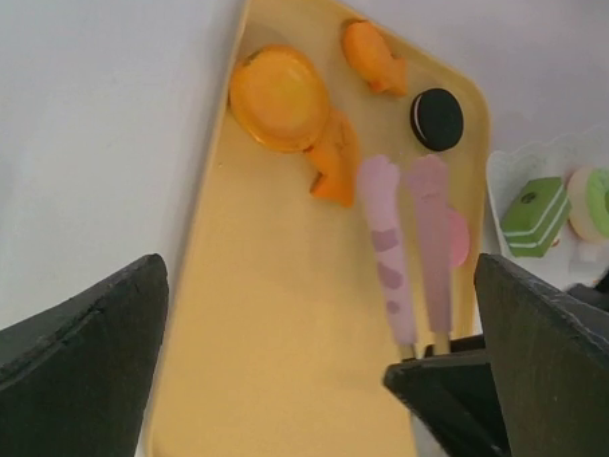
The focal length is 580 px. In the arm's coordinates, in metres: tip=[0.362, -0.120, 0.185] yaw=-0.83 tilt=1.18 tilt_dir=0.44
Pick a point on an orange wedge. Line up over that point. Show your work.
Orange wedge: at (336, 150)
Going straight down, the gripper lands at: (118, 291)
Offset right in the image ≈ 0.122 m
Offset up in the image ≈ 0.089 m
Image right, in the arm's axes = (cos(yaw), sin(yaw)) = (cos(-0.83), sin(-0.83)) = (0.675, -0.738)
Image up, in the arm's axes = (-sin(yaw), cos(yaw)) = (0.738, 0.675)
Move = offset right × image right + offset up × image up = 0.122 × (0.675, -0.738) + 0.089 × (0.738, 0.675) = (0.148, -0.030) m
Target = tip + move = (0.362, -0.120) + (0.148, -0.030) = (0.510, -0.150) m
Distance to move = √(0.148² + (-0.030)²) = 0.151 m
Lined up already (within 0.02 m)? 0.151 ≥ 0.02, so no
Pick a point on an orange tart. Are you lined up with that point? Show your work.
Orange tart: at (278, 98)
Going straight down, the gripper lands at: (118, 291)
Offset right in the image ≈ 0.076 m
Offset up in the image ≈ 0.112 m
Image right, in the arm's axes = (cos(yaw), sin(yaw)) = (cos(-0.83), sin(-0.83)) = (0.675, -0.738)
Image up, in the arm's axes = (-sin(yaw), cos(yaw)) = (0.738, 0.675)
Move = offset right × image right + offset up × image up = 0.076 × (0.675, -0.738) + 0.112 × (0.738, 0.675) = (0.134, 0.020) m
Target = tip + move = (0.362, -0.120) + (0.134, 0.020) = (0.496, -0.100) m
Distance to move = √(0.134² + 0.020²) = 0.135 m
Lined up (within 0.02 m)? 0.135 ≥ 0.02, so no
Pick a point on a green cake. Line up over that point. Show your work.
Green cake: at (534, 211)
Going straight down, the gripper lands at: (118, 291)
Offset right in the image ≈ 0.307 m
Offset up in the image ≈ 0.069 m
Image right, in the arm's axes = (cos(yaw), sin(yaw)) = (cos(-0.83), sin(-0.83)) = (0.675, -0.738)
Image up, in the arm's axes = (-sin(yaw), cos(yaw)) = (0.738, 0.675)
Move = offset right × image right + offset up × image up = 0.307 × (0.675, -0.738) + 0.069 × (0.738, 0.675) = (0.258, -0.180) m
Target = tip + move = (0.362, -0.120) + (0.258, -0.180) = (0.620, -0.300) m
Distance to move = √(0.258² + (-0.180)²) = 0.315 m
Lined up already (within 0.02 m)? 0.315 ≥ 0.02, so no
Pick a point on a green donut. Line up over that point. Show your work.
Green donut: at (604, 201)
Going straight down, the gripper lands at: (118, 291)
Offset right in the image ≈ 0.405 m
Offset up in the image ≈ 0.087 m
Image right, in the arm's axes = (cos(yaw), sin(yaw)) = (cos(-0.83), sin(-0.83)) = (0.675, -0.738)
Image up, in the arm's axes = (-sin(yaw), cos(yaw)) = (0.738, 0.675)
Move = offset right × image right + offset up × image up = 0.405 × (0.675, -0.738) + 0.087 × (0.738, 0.675) = (0.338, -0.240) m
Target = tip + move = (0.362, -0.120) + (0.338, -0.240) = (0.700, -0.360) m
Distance to move = √(0.338² + (-0.240)²) = 0.415 m
Lined up already (within 0.02 m)? 0.415 ≥ 0.02, so no
